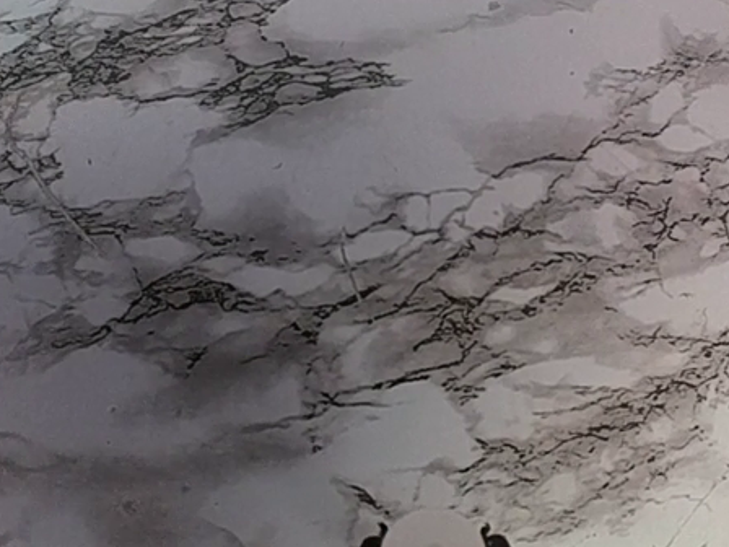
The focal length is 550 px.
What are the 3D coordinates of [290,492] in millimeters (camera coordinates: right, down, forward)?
(-22, 63, 150)

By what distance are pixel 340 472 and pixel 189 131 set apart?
0.119 m

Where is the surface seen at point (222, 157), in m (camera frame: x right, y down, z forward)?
(-0.047, -0.037, 0.173)

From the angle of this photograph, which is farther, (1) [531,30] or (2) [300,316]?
(1) [531,30]

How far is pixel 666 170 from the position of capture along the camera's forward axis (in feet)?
0.609

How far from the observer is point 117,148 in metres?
0.171

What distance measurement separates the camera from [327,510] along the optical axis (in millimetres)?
149

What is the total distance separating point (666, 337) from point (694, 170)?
7.1 cm

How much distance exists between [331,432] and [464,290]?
0.059 m

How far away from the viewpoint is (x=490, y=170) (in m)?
0.179

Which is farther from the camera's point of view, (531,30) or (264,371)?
(531,30)

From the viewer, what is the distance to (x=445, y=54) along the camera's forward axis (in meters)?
0.189

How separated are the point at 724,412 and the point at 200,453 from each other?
178mm

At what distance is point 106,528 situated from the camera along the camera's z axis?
0.142m

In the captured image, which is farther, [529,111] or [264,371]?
[529,111]

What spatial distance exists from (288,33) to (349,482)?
15.3 cm

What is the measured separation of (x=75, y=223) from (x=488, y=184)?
13.7 centimetres

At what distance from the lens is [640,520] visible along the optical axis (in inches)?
6.03

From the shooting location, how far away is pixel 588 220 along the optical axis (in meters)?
0.177

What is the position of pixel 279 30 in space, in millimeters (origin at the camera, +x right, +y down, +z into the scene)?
(-33, -88, 186)

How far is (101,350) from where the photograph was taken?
0.155 metres
